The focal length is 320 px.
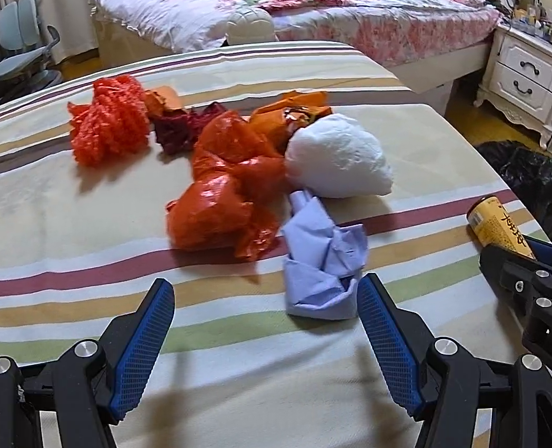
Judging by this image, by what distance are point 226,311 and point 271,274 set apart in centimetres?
2.8

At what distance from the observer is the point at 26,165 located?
0.682 ft

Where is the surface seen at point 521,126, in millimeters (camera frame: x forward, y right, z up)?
(1444, 1468, 543)

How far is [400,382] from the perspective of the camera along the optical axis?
0.075m

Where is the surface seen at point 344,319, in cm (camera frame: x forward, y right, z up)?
(13.4, 3.0, -4.2)

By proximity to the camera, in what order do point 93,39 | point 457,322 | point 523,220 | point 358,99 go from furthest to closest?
1. point 93,39
2. point 358,99
3. point 523,220
4. point 457,322

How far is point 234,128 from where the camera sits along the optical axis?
0.155 m

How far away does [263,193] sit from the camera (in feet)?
0.520

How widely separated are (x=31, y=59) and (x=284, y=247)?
7.415ft

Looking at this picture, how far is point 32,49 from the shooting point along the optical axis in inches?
60.51

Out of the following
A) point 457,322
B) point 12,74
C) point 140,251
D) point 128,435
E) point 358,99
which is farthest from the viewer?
point 12,74

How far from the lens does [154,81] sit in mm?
298

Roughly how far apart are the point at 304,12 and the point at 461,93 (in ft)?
5.052

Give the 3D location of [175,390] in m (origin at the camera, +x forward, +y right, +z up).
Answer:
(0.112, -0.039, -0.067)

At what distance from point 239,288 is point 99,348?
77 mm

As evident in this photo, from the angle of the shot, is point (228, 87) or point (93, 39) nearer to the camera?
point (228, 87)

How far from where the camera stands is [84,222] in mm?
169

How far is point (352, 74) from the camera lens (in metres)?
0.308

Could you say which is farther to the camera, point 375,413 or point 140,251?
point 140,251

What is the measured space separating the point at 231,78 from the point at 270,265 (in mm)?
219

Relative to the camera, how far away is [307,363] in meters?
0.121

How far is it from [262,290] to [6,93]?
105.75 inches

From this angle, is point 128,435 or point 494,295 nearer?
point 128,435
